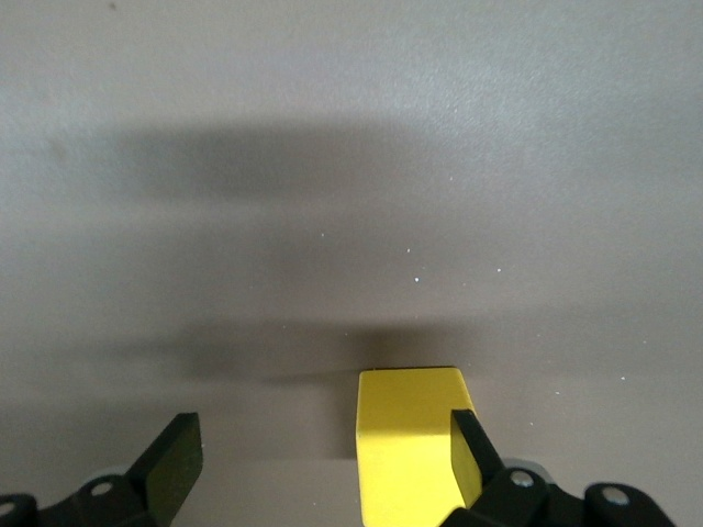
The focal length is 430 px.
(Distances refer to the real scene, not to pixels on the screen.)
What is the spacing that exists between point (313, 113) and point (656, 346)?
7.66 inches

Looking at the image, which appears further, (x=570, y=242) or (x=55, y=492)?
(x=55, y=492)

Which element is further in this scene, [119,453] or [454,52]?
[119,453]

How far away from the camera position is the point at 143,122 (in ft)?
0.61

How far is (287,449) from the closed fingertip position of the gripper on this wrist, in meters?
0.08

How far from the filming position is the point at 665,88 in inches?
6.74

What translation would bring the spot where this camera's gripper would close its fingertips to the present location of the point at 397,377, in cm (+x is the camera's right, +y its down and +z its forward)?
(3.2, -0.5, 4.4)

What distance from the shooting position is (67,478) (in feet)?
0.80

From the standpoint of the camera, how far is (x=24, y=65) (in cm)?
18.1

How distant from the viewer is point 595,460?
22.3 centimetres

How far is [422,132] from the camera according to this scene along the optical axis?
0.18 m

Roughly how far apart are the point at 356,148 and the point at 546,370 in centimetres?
14.2

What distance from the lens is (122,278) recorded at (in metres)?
0.21

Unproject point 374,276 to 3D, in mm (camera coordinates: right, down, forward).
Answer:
(9, 5, 201)

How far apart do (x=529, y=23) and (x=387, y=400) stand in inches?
6.63

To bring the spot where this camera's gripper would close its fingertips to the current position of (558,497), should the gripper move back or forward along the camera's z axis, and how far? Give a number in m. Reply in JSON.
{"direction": "back", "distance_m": 0.061}

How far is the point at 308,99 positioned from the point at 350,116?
2.0 cm

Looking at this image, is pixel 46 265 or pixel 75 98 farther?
pixel 46 265

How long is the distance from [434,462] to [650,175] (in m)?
0.15

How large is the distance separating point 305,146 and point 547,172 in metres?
0.10

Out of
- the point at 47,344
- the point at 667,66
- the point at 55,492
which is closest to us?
the point at 667,66

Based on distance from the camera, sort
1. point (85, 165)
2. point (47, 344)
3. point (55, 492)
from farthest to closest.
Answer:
point (55, 492) > point (47, 344) > point (85, 165)

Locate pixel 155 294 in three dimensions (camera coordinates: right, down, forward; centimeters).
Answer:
(-9.8, 1.5, 20.9)

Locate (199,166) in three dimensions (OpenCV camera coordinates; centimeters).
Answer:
(-7.0, -4.4, 19.0)

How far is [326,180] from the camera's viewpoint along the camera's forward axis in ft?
0.62

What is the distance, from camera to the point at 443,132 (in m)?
0.18

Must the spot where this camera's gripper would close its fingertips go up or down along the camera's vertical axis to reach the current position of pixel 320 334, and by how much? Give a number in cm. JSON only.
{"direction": "up", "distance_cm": 2.6}
